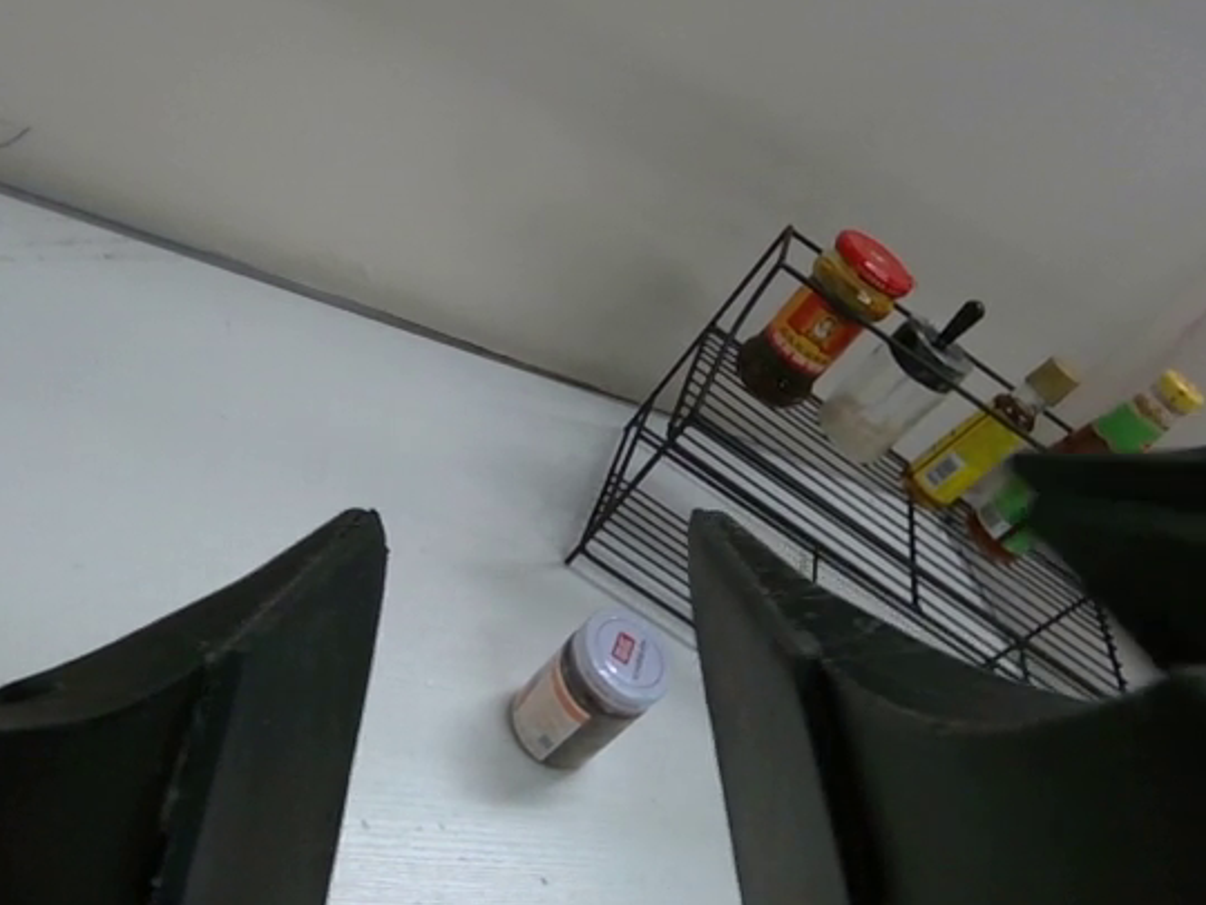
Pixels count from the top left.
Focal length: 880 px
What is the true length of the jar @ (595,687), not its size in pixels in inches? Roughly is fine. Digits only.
4

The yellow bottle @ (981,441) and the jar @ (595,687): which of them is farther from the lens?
yellow bottle

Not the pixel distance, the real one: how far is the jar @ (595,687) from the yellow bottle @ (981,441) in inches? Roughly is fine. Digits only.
15

